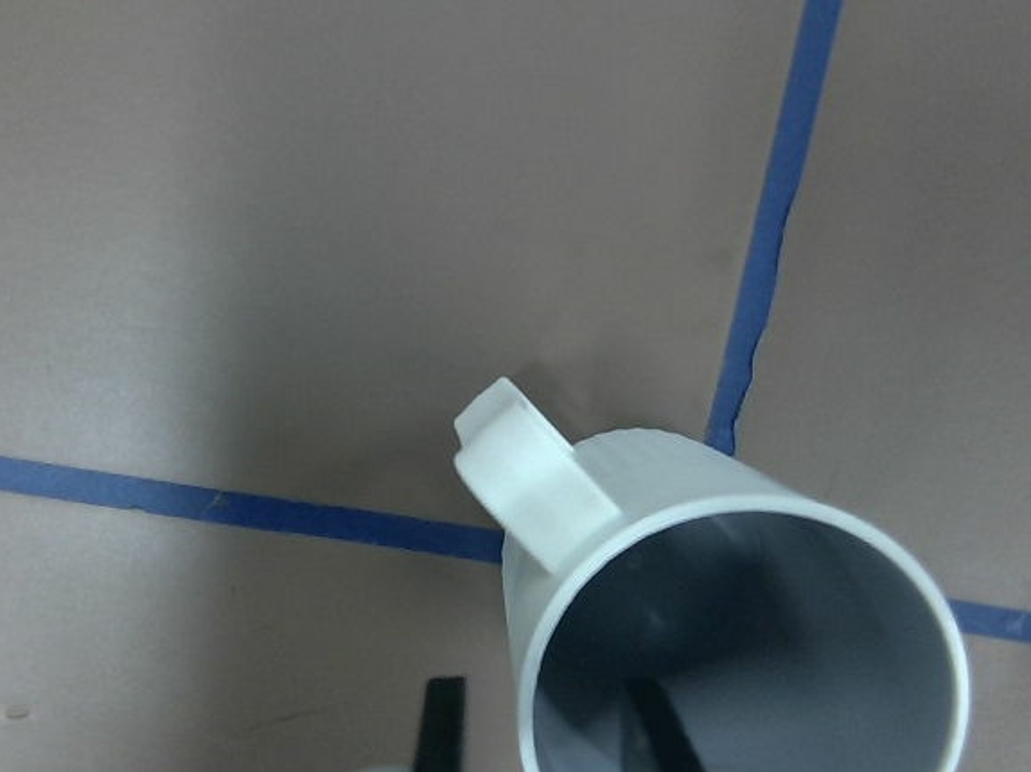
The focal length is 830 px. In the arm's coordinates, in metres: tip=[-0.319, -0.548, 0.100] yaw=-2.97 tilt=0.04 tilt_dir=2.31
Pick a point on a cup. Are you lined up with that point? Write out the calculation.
Cup: at (742, 539)
Spot straight below the gripper: (541, 731)
Error right in the image ≈ 0.068 m
Error up in the image ≈ 0.014 m
Image right, in the arm's axes = (cos(yaw), sin(yaw)) = (cos(-2.97), sin(-2.97)) = (-0.985, -0.171)
Image up, in the arm's axes = (-sin(yaw), cos(yaw)) = (0.171, -0.985)
Move = error right * image right + error up * image up = 0.068 * (-0.985, -0.171) + 0.014 * (0.171, -0.985) = (-0.065, -0.025) m
Target = tip + move = (-0.319, -0.548) + (-0.065, -0.025) = (-0.384, -0.573) m
Distance to move = sqrt((-0.065)^2 + (-0.025)^2) = 0.070 m
Lined up (within 0.02 m)? 0.070 >= 0.02, so no
